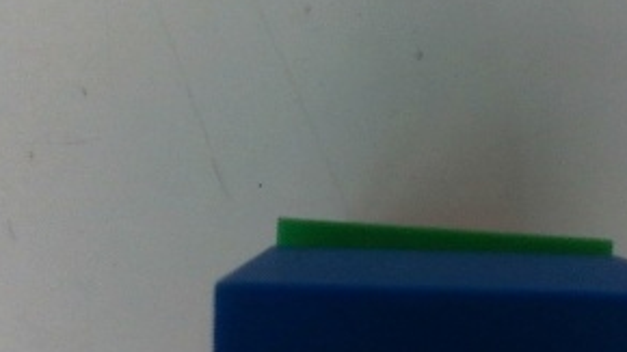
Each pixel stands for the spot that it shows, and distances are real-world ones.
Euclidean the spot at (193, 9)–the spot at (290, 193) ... 5 centimetres
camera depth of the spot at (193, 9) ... 24 centimetres
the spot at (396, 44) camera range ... 24 centimetres
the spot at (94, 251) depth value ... 23 centimetres
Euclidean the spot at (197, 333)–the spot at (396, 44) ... 9 centimetres
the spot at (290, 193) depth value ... 24 centimetres
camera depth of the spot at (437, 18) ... 25 centimetres
